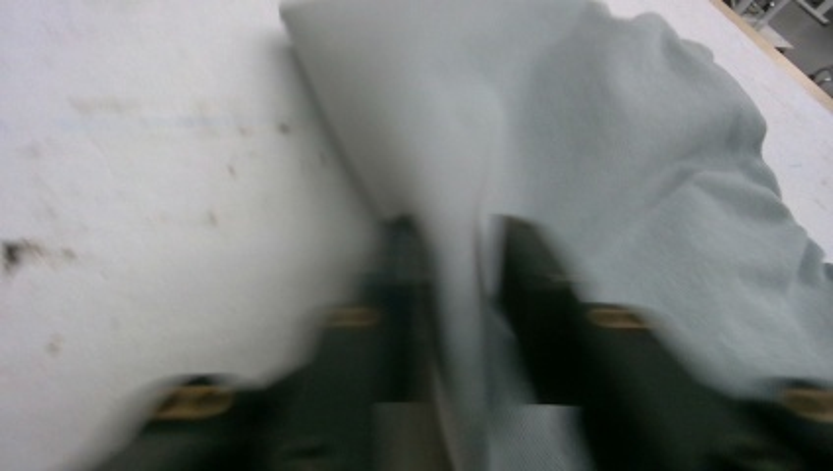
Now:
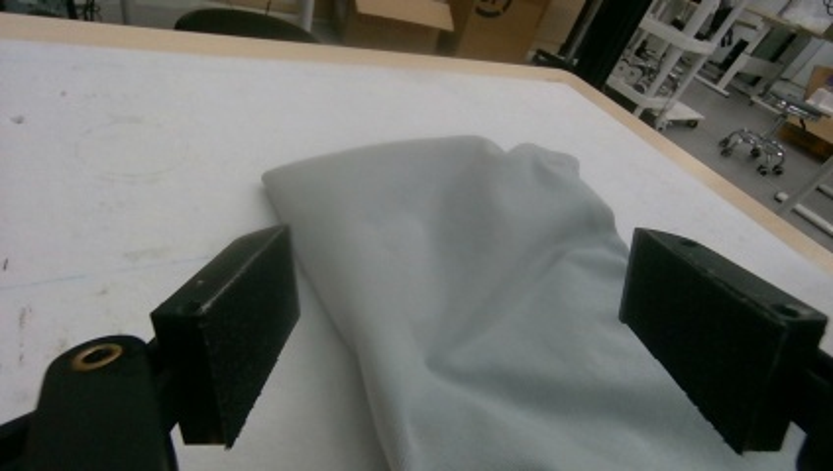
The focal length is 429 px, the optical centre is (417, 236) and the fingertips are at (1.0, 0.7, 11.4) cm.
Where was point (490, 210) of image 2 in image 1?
[600, 97]
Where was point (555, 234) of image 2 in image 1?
[687, 143]
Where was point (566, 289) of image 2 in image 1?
[693, 224]
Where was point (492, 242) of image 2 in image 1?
[599, 143]
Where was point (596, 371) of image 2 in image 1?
[733, 349]
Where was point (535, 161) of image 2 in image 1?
[666, 38]
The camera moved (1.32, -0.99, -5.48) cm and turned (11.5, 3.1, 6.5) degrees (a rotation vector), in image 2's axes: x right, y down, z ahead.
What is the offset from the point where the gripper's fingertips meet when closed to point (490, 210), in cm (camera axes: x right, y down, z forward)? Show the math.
Match in image 1: (600, 97)
Lens distortion: small
With the camera's turn undone = (600, 97) rotated by (-11.5, -3.1, -6.5) degrees = (554, 172)
Parallax in x = 554 - 490 = 64 px
Pixels from centre = 554 - 417 = 137 px
Depth = (focal length * move right - pixels from centre * move ahead) / parallax = (429 * 1.32 - 137 * (-5.48)) / 64 = (566.28 - (-750.76)) / 64 = 1317.04 / 64 = 20.6 cm
Right of the camera = (x - centre x) * depth / focal length = (490 - 417) * 20.6 / 429 = 3.5 cm
Down from the camera = (y - centre y) * depth / focal length = (210 - 236) * 20.6 / 429 = -1.2 cm
Offset = (right, down, depth) - fingertips = (3.5, -1.2, 20.6) - (1.0, 0.7, 11.4) = (2.5, -1.9, 9.2) cm
Between the fingers? no
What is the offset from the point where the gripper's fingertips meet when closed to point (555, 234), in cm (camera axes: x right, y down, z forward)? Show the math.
Match in image 1: (687, 143)
Lens distortion: small
With the camera's turn undone = (687, 143) rotated by (-11.5, -3.1, -6.5) degrees = (642, 205)
Parallax in x = 642 - 555 = 87 px
Pixels from centre = 642 - 417 = 225 px
Depth = (focal length * move right - pixels from centre * move ahead) / parallax = (429 * 1.32 - 225 * (-5.48)) / 87 = (566.28 - (-1233)) / 87 = 1799.28 / 87 = 20.7 cm
Right of the camera = (x - centre x) * depth / focal length = (555 - 417) * 20.7 / 429 = 6.7 cm
Down from the camera = (y - centre y) * depth / focal length = (234 - 236) * 20.7 / 429 = -0.1 cm
Offset = (right, down, depth) - fingertips = (6.7, -0.1, 20.7) - (1.0, 0.7, 11.4) = (5.7, -0.8, 9.3) cm
Between the fingers? no
